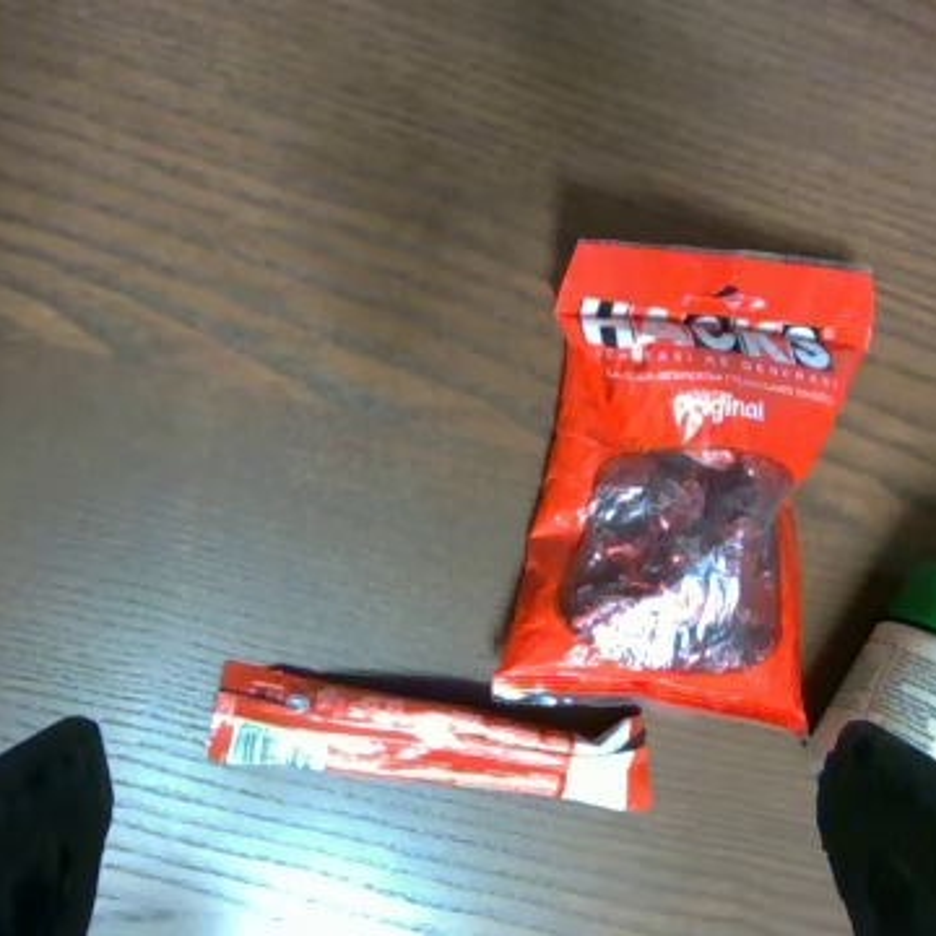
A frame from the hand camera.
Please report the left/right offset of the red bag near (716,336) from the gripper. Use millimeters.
right: 85 mm

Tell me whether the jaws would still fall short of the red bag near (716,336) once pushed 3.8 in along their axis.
yes

